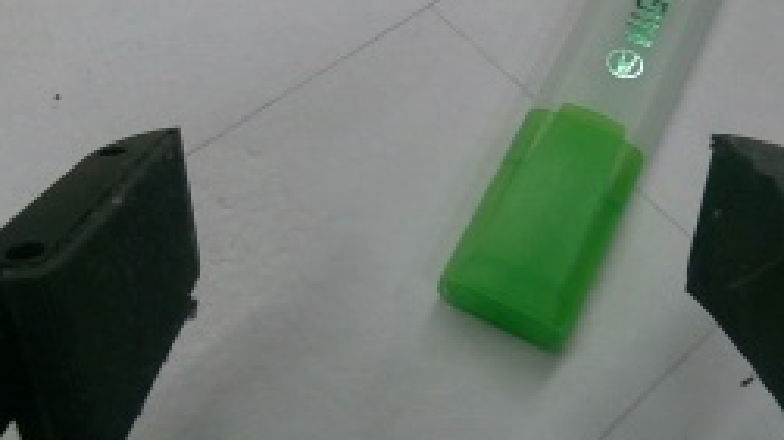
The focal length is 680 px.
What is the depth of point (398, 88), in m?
0.149
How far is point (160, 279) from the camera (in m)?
0.093
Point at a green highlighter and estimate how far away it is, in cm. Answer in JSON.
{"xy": [523, 269], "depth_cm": 11.9}
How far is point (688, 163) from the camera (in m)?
0.140
